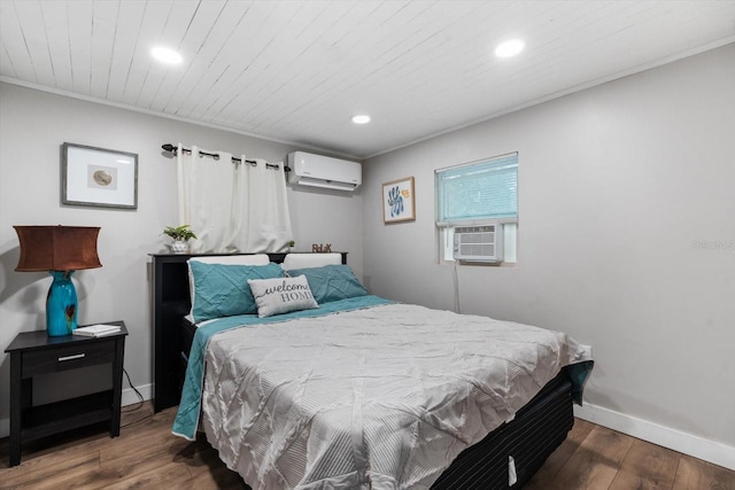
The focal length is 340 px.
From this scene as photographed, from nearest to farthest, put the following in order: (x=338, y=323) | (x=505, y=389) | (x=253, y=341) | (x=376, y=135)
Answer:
(x=505, y=389) < (x=253, y=341) < (x=338, y=323) < (x=376, y=135)

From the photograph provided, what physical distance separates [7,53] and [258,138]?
1.80m

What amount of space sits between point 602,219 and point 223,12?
260 cm

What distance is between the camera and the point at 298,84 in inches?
94.1

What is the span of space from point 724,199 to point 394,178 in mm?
2650

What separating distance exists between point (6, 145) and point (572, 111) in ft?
12.9

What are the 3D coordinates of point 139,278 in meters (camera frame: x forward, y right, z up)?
(2.78, -1.86, -0.27)

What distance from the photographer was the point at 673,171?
2072 mm

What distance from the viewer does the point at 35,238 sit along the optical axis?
2.08 meters

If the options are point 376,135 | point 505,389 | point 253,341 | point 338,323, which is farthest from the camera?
point 376,135

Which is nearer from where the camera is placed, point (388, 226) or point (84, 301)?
point (84, 301)

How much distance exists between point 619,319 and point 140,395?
11.9 feet

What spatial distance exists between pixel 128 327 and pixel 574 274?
11.4 ft

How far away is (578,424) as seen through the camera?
241 cm

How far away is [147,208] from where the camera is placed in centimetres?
282

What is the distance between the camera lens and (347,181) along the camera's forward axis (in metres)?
4.00

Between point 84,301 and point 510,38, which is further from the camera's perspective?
point 84,301

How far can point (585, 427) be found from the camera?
2357 millimetres

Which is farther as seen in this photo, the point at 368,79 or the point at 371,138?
the point at 371,138

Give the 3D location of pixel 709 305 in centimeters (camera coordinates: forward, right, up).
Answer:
(196, 196, -35)

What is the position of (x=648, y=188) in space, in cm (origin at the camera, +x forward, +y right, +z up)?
(217, 178, 36)

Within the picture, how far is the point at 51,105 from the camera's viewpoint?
95.6 inches

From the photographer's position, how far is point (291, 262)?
3.24 metres
